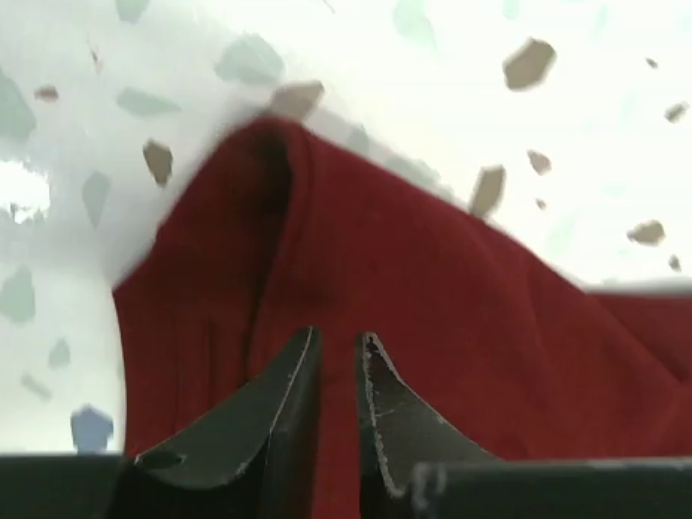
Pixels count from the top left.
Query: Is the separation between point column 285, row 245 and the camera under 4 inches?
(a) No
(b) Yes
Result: (a) No
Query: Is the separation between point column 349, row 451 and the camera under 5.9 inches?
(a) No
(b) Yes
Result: (a) No
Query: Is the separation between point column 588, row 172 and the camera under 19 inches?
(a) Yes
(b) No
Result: (a) Yes
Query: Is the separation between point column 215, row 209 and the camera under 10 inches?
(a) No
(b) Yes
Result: (b) Yes
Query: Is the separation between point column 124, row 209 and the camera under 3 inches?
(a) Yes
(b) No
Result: (b) No
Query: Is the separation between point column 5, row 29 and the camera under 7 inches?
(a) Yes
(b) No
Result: (a) Yes
